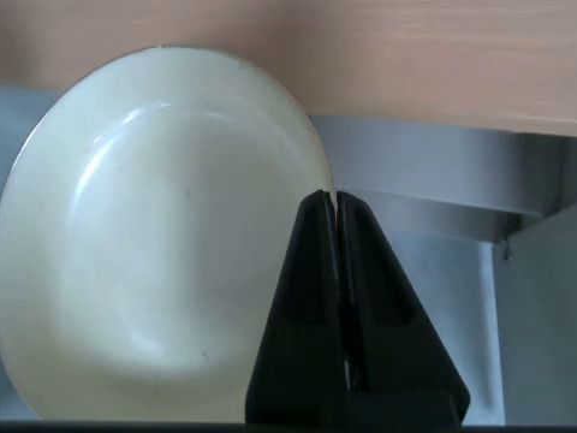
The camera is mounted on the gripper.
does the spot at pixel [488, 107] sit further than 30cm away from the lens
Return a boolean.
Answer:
False
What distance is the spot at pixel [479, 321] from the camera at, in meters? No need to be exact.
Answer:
Around 0.87m.
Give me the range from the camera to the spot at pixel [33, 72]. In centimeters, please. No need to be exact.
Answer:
That's 29cm.
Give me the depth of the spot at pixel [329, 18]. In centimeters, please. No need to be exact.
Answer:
Its depth is about 25cm.
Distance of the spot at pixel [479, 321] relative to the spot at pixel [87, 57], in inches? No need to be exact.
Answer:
Best guess: 35in.
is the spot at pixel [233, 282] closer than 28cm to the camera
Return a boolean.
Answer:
True
